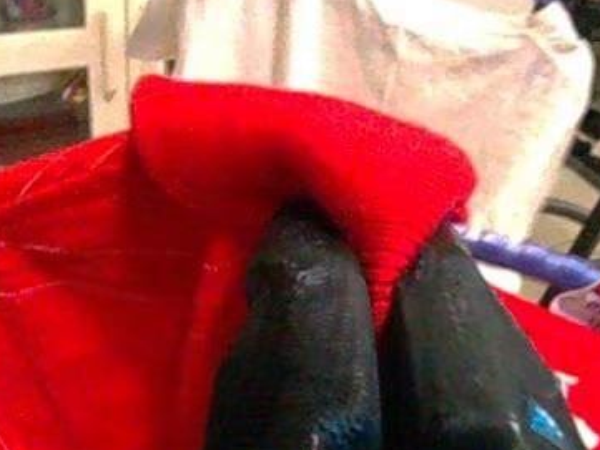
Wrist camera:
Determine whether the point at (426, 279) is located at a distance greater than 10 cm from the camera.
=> no
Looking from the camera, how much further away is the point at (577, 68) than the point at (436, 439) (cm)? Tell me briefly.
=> About 47.2 cm.
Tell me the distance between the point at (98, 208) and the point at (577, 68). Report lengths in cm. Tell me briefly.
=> It comes to 49.5 cm.
